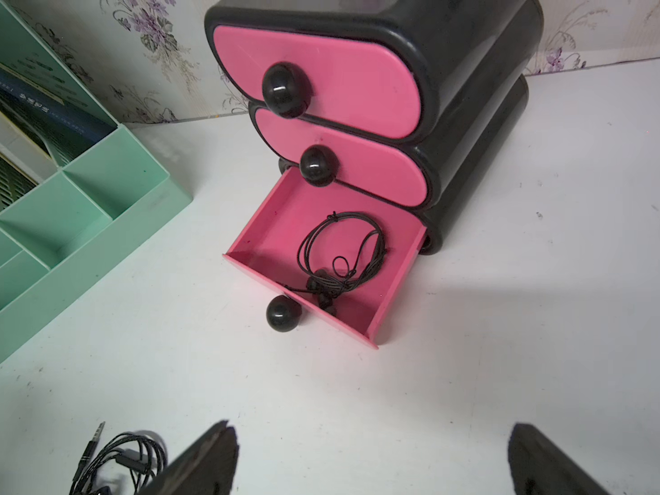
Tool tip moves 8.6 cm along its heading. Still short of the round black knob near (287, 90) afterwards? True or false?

True

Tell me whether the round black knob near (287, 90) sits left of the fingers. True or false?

True

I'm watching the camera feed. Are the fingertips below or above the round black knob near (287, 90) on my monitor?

Below

